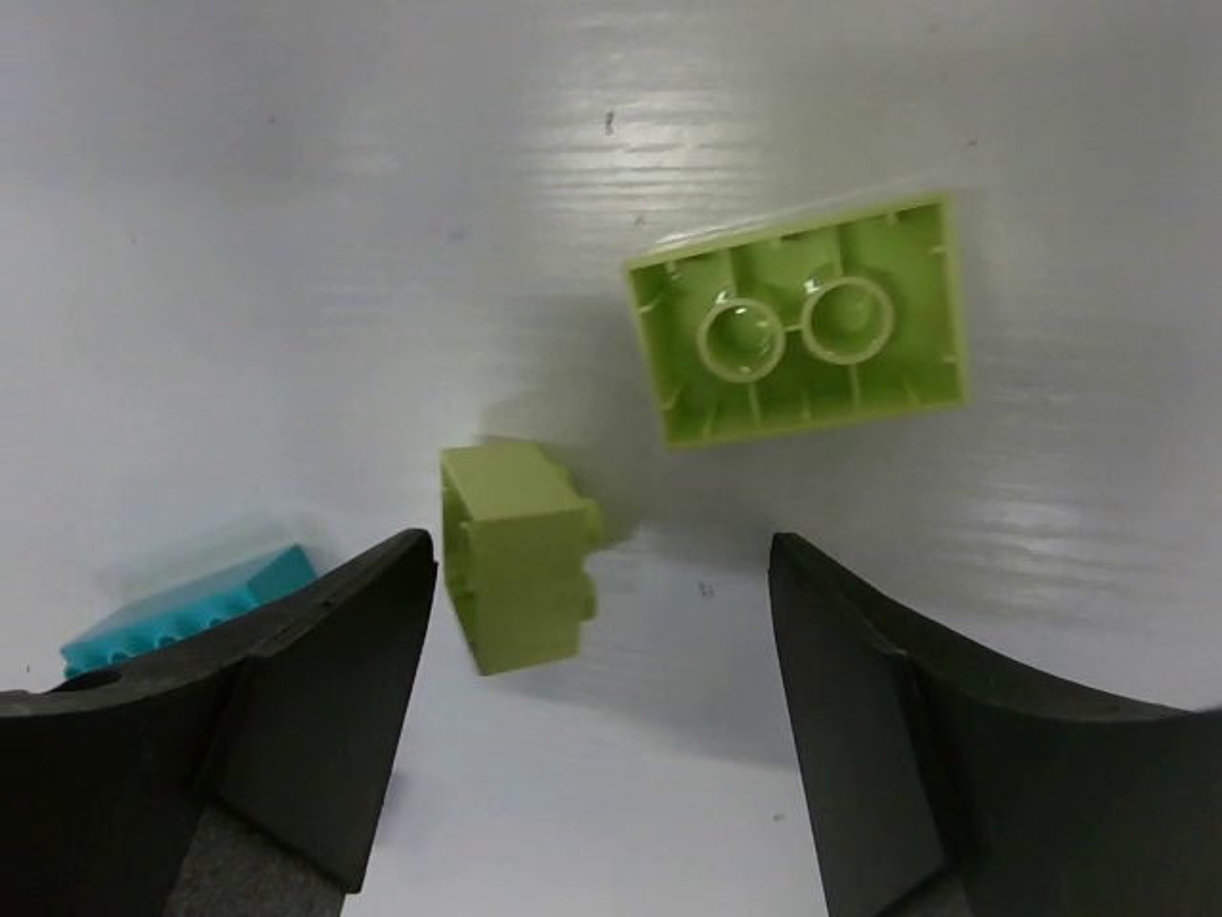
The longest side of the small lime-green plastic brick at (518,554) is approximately 0.044 meters.
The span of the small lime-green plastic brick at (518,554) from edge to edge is 0.027 meters.
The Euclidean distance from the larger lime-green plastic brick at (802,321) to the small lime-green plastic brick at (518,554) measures 0.060 meters.
